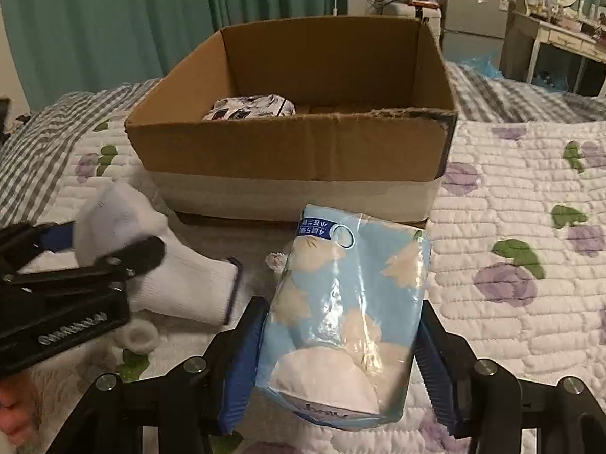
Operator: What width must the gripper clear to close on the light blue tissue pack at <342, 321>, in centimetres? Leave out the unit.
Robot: 4.9
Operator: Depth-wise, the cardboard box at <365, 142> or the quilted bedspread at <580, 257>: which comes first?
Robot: cardboard box
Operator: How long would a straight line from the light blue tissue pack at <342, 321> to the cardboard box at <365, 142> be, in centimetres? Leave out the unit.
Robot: 10.4
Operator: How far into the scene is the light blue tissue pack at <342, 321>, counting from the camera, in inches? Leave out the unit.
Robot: 3.9
